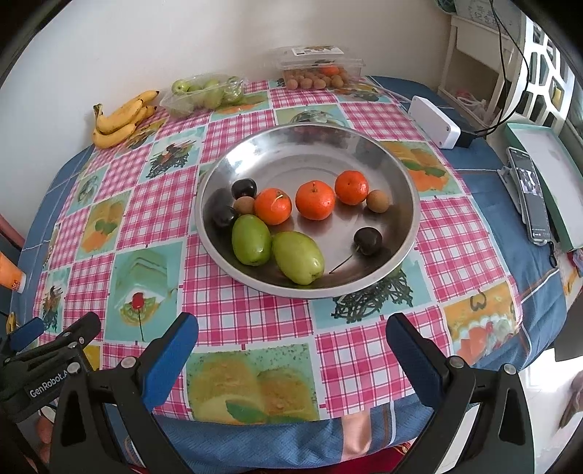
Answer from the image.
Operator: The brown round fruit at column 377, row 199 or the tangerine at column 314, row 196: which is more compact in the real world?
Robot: the brown round fruit
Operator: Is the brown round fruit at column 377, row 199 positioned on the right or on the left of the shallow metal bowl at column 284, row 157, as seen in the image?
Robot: right
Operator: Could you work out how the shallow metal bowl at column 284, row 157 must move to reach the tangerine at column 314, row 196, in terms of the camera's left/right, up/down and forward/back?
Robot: 1.2 inches to the right, 2.9 inches down, 2.9 inches back
